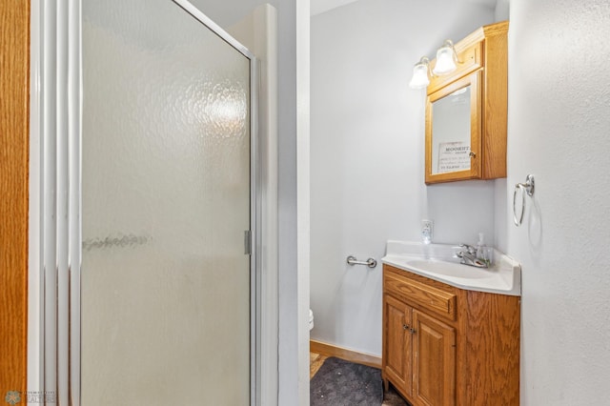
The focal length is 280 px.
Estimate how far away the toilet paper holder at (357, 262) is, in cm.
211.9
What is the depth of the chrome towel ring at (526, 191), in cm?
112.1
